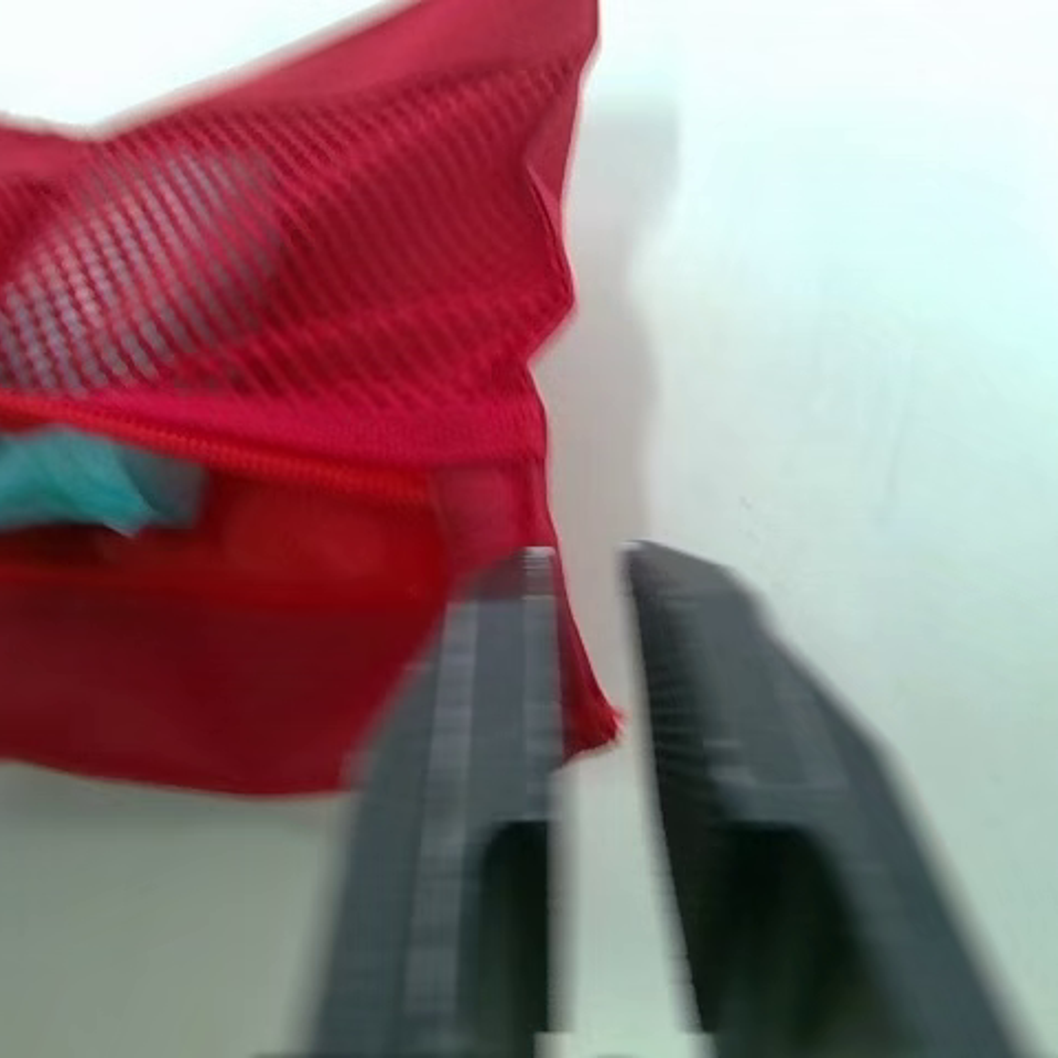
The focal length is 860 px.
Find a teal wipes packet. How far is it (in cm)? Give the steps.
Pixel: (54, 474)
Edges: (66, 428), (67, 523)
Apparent span = √((67 - 66)² + (523 - 428)²) = 95 px
True span ≈ 1.7 cm
Depth = focal length × true span / apparent span = 860 × 1.7 / 95 = 15.4 cm
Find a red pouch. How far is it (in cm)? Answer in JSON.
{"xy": [294, 285], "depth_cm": 15.8}
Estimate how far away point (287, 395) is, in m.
0.15
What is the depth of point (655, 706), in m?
0.08
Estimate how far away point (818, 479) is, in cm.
16.8
